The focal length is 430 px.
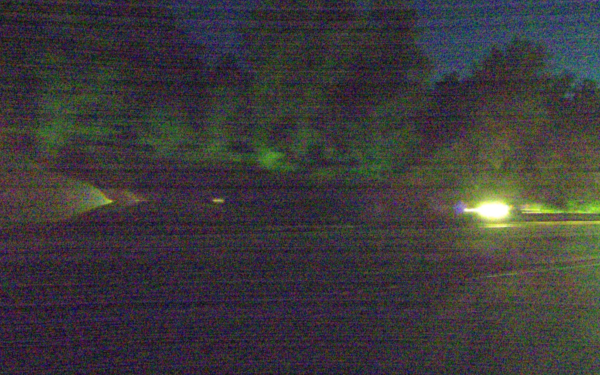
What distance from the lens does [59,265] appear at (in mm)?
6185

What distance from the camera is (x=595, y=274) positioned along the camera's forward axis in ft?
30.3

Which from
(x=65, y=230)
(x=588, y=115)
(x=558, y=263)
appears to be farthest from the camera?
(x=588, y=115)

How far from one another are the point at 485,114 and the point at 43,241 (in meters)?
38.4

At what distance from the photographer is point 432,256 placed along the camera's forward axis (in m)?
10.00

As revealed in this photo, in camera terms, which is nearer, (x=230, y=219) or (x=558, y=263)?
(x=230, y=219)

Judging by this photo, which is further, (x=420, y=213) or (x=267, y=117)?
(x=267, y=117)

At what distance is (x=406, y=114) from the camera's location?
33.1m

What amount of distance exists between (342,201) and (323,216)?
1.91 ft

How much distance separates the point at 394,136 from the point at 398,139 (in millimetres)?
3116

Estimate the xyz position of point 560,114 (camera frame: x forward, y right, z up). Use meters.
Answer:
(70.30, 43.36, 11.67)

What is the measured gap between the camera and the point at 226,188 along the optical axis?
26.7 ft

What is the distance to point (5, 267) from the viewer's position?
6.11 m

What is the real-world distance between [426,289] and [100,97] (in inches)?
1006

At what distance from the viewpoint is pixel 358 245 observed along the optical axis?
8.76 meters

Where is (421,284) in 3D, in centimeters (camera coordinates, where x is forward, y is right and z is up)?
(769, 223, -171)

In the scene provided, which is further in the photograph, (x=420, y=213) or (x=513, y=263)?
(x=513, y=263)

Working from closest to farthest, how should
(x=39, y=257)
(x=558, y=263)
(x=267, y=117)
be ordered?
(x=39, y=257) < (x=558, y=263) < (x=267, y=117)

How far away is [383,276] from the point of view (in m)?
8.30

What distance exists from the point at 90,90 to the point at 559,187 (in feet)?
143

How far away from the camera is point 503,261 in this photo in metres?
10.5

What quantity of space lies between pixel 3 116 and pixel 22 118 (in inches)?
42.0

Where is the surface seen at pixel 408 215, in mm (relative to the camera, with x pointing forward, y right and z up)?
(10014, 2576, -643)
